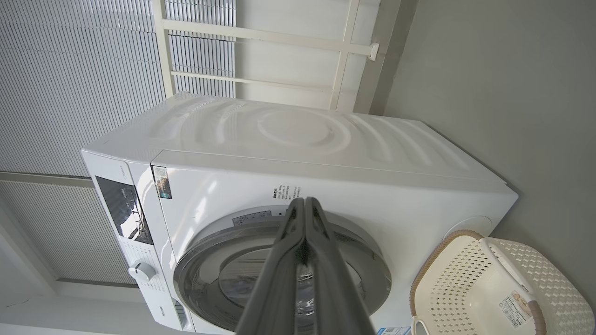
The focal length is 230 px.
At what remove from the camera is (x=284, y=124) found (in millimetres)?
635

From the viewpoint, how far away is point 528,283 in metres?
0.332

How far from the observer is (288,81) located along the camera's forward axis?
133.8 centimetres

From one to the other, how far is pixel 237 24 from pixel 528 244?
1.470 m

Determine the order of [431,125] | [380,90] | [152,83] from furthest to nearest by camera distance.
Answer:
1. [152,83]
2. [380,90]
3. [431,125]

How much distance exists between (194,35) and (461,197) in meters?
1.468

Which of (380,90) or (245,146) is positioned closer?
(245,146)

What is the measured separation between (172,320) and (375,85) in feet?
4.284

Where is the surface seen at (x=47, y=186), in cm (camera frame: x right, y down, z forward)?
(-184.1, -0.6, 158.4)

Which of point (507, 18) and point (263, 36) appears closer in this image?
point (507, 18)

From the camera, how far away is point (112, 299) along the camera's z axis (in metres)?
2.012

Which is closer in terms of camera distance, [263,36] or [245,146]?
[245,146]

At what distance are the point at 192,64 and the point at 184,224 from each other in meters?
1.213

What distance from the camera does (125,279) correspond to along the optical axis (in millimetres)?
2101

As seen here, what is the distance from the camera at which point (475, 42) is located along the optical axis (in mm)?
625

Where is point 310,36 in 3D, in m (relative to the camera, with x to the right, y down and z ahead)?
(0.067, -0.810, 1.201)

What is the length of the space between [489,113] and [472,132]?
0.065 m

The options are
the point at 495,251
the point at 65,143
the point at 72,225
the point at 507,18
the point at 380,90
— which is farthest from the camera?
the point at 72,225

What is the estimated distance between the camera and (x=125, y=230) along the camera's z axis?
494mm

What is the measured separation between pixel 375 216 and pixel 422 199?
97mm

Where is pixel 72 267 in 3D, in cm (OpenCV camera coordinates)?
(-211.7, 75.1, 204.6)

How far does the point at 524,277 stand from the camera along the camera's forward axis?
343 mm

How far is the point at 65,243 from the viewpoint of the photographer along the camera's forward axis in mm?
1879
